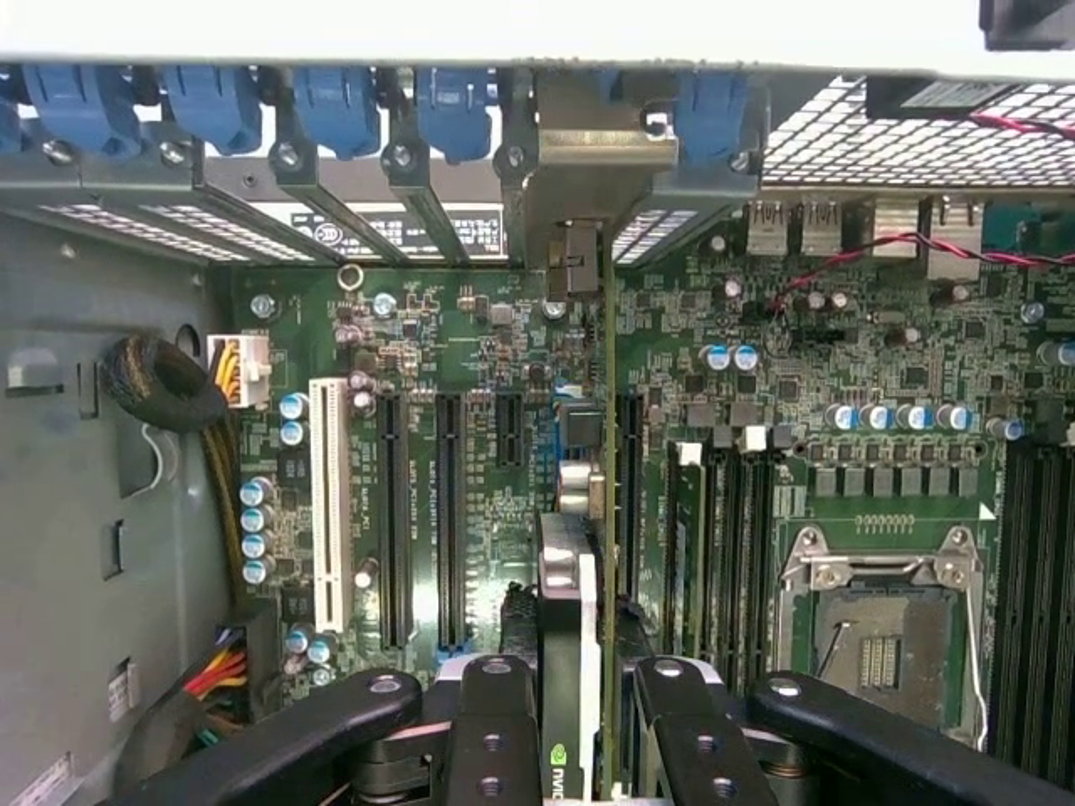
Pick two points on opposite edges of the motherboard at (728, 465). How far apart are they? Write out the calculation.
Real span ~ 27.4 cm
Endpoints: (242, 432), (1003, 484)
Span in the image = sqrt((1003 - 242)**2 + (484 - 432)**2) = 763 px
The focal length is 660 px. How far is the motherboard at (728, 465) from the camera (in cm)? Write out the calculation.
Depth = focal length * real span / span in the image = 660 * 27.4 / 763 = 23.7 cm
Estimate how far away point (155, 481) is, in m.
0.183
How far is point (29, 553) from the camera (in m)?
0.144
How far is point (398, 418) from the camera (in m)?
0.227
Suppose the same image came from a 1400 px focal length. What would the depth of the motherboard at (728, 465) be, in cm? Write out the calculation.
Depth = focal length * real span / span in the image = 1400 * 27.4 / 763 = 50.3 cm
